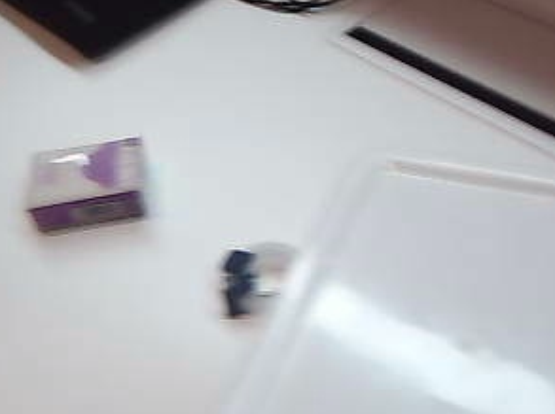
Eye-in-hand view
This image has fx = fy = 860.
* **breadth of the purple-and-white box at (91, 184):** 8cm
* **the purple-and-white box at (91, 184) range from camera:** 56cm
